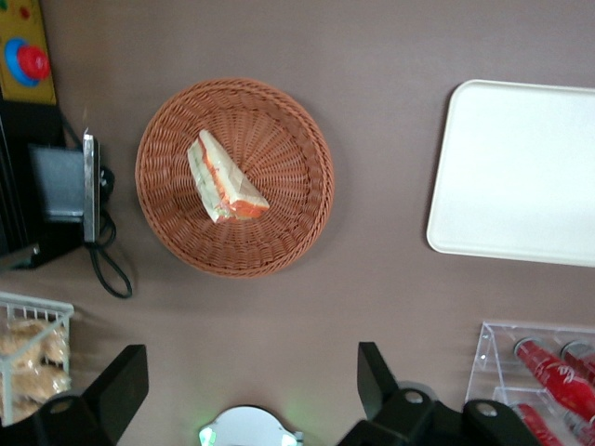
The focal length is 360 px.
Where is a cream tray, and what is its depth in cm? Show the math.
Pixel: (521, 167)
Edge pixels: (509, 259), (523, 84)
Span in the image = sqrt((523 - 509)**2 + (259 - 84)**2) = 176 px
True span ~ 27.1 cm
Distance from the camera = focal length * true span / span in the image = 360 * 27.1 / 176 = 55.4 cm
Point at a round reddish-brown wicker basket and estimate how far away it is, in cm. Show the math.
Pixel: (287, 232)
Edge pixels: (135, 178), (333, 178)
Span in the image = 333 - 135 = 198 px
True span ~ 29.4 cm
Distance from the camera = focal length * true span / span in the image = 360 * 29.4 / 198 = 53.5 cm
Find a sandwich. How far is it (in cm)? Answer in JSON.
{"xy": [222, 180], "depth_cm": 47.7}
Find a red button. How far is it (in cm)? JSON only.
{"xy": [27, 66], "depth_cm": 48.4}
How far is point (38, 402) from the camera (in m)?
0.657
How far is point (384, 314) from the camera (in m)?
0.633
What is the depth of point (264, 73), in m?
0.538
